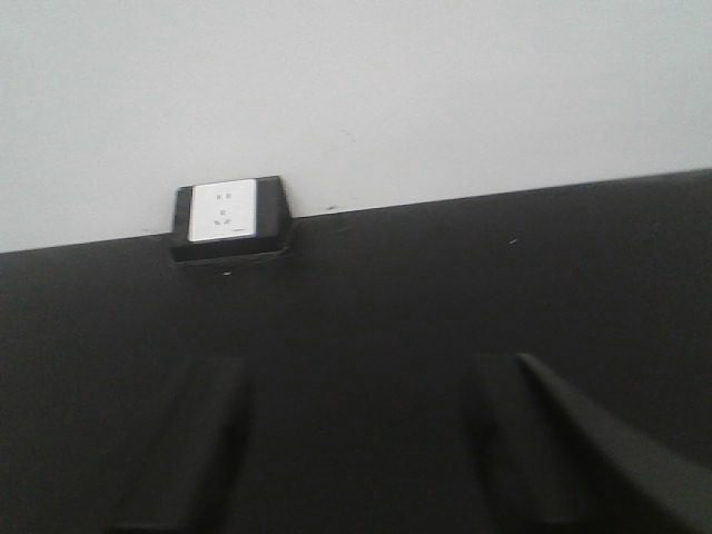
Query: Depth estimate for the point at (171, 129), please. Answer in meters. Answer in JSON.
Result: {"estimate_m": 0.719}
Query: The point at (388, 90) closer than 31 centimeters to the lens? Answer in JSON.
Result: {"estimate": false}
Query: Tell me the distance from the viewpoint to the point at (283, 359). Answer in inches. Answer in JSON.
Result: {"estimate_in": 20.4}
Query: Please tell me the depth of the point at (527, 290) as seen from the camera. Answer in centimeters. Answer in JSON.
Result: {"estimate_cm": 55.3}
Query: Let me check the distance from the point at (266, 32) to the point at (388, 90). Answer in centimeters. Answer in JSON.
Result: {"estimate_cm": 16.1}
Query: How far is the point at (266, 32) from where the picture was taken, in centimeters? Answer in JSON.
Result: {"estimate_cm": 65.3}
